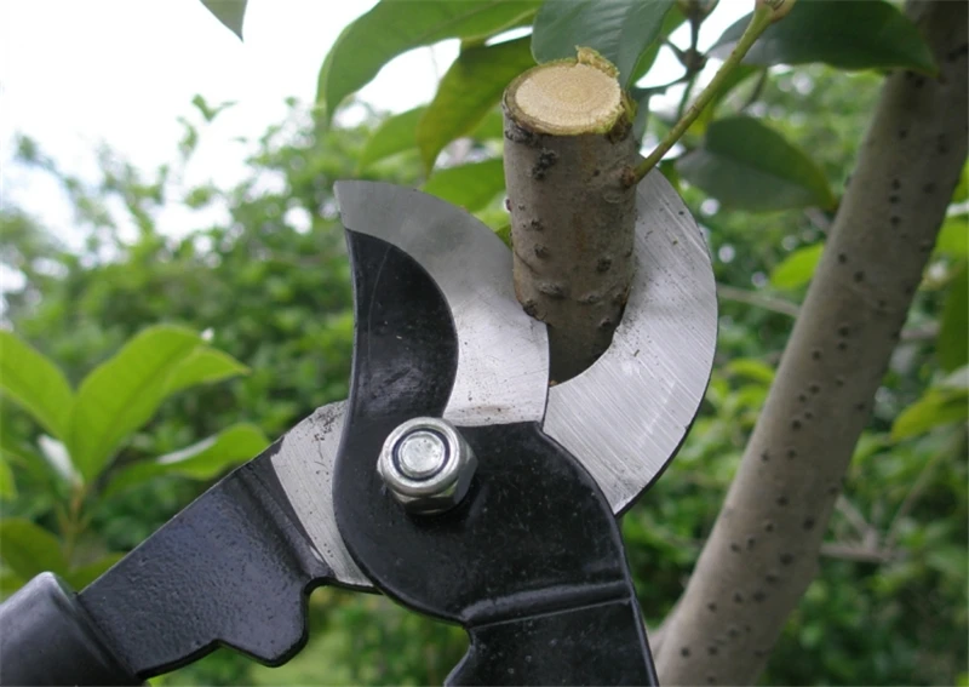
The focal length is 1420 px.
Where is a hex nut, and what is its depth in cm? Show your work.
Pixel: (426, 465)
Edges: (395, 429), (459, 502)
Size in pixels = sqrt((459 - 395)^2 + (502 - 429)^2) = 97 px
True size ≈ 1.6 cm
Depth = focal length * true size / size in pixels = 1420 * 1.6 / 97 = 23.4 cm
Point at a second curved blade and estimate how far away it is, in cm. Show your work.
Pixel: (646, 356)
Edges: (614, 511), (682, 201)
Size in pixels = sqrt((682 - 614)^2 + (511 - 201)^2) = 317 px
True size ≈ 5.6 cm
Depth = focal length * true size / size in pixels = 1420 * 5.6 / 317 = 25.1 cm
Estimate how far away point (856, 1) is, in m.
0.313
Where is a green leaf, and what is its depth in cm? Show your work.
Pixel: (196, 458)
Edges: (105, 488), (265, 438)
Size in pixels = sqrt((265 - 105)^2 + (488 - 438)^2) = 168 px
True size ≈ 5.2 cm
Depth = focal length * true size / size in pixels = 1420 * 5.2 / 168 = 44.0 cm
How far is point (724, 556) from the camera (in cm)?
35.6
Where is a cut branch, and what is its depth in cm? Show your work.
Pixel: (571, 202)
Edges: (566, 62), (578, 372)
Size in pixels = sqrt((578 - 566)^2 + (372 - 62)^2) = 310 px
True size ≈ 5.2 cm
Depth = focal length * true size / size in pixels = 1420 * 5.2 / 310 = 23.8 cm
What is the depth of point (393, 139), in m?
0.406
